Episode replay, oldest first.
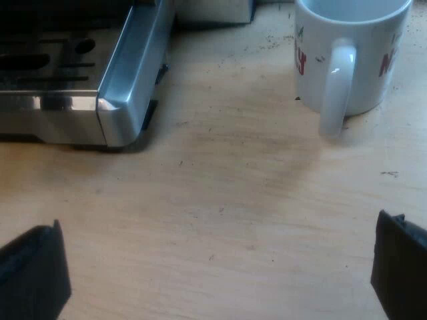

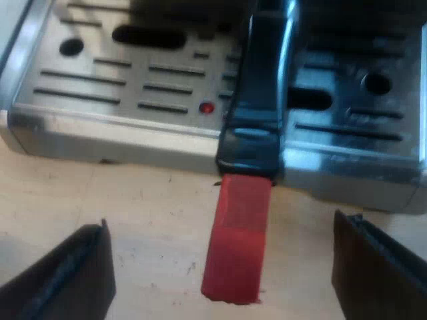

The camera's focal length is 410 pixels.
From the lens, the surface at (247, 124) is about 16.1 cm away.
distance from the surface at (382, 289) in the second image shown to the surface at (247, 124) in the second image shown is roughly 8.9 cm
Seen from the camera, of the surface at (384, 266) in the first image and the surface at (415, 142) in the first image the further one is the surface at (415, 142) in the first image.
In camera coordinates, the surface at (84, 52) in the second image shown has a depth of 30.4 cm.
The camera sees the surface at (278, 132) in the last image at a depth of 15.9 cm.
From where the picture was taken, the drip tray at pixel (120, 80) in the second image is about 29.3 cm away.
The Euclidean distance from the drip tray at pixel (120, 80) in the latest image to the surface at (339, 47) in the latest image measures 15.6 cm.
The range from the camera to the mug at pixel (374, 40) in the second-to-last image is 27.8 cm.
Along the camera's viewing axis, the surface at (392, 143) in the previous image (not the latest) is 32.2 cm out.
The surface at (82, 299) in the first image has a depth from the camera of 29.2 cm.
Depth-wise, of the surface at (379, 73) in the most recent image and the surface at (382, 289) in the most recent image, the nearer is the surface at (382, 289) in the most recent image.
